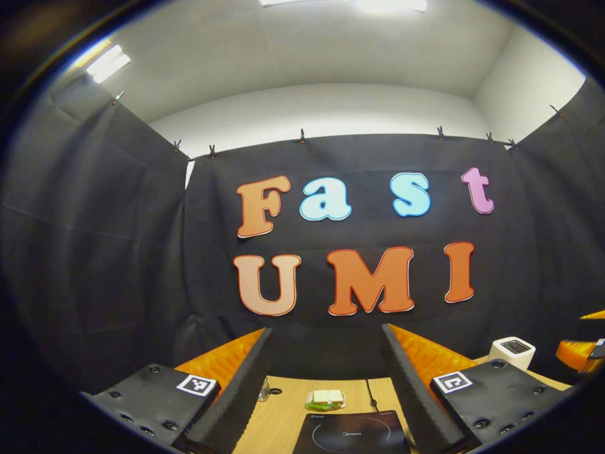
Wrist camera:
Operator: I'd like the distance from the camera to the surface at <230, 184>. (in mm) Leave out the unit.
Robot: 1025
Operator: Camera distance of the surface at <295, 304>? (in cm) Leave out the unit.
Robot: 81.9
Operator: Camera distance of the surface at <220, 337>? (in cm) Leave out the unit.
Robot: 86.4
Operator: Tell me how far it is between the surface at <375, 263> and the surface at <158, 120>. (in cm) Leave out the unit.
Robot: 299.3
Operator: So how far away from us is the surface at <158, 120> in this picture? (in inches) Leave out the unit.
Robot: 78.9
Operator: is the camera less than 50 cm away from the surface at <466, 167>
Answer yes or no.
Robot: no
